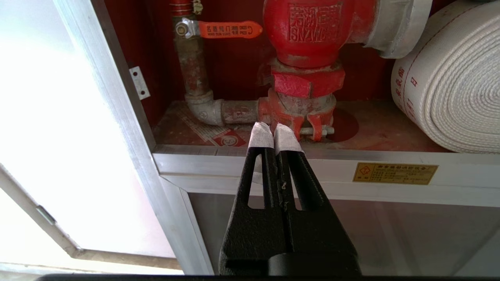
How far would I have to move to get from the white hose roll to the orange lever in a straight line?
[1] 6.3 centimeters
[2] 25.6 centimeters
[3] 3.1 centimeters
[4] 12.7 centimeters
2
How far would I have to move to get from the valve to the small yellow label in a straight line?
[1] 19.8 centimeters
[2] 64.8 centimeters
[3] 117.3 centimeters
[4] 35.8 centimeters
1
Actual length of the small yellow label, please.
[1] 15.4 centimeters
[2] 9.3 centimeters
[3] 5.7 centimeters
[4] 25.3 centimeters
2
Which would the camera see as farther away: the small yellow label or the valve?
[1] the small yellow label
[2] the valve
1
Please tell me the depth of the white hose roll as seen from the camera.
[1] 27.9 centimeters
[2] 42.4 centimeters
[3] 18.3 centimeters
1
